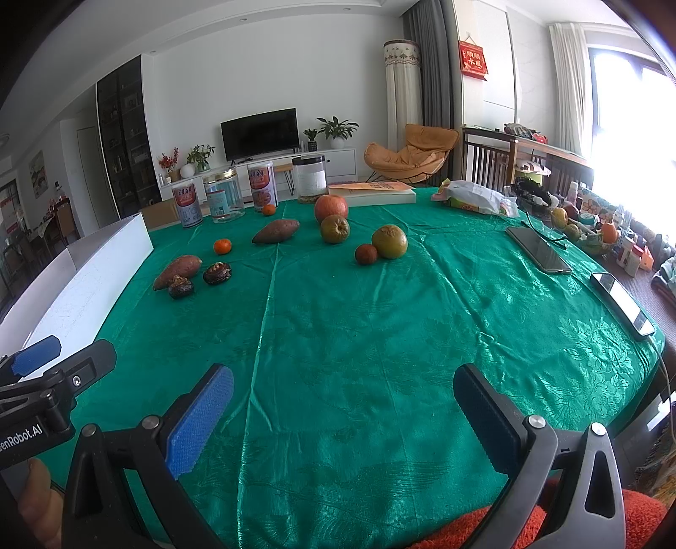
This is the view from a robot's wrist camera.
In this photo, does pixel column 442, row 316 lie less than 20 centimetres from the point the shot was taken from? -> no
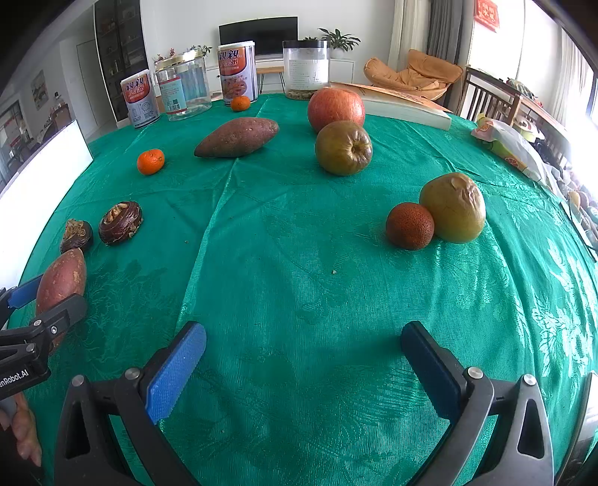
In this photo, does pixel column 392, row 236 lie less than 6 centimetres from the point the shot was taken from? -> no
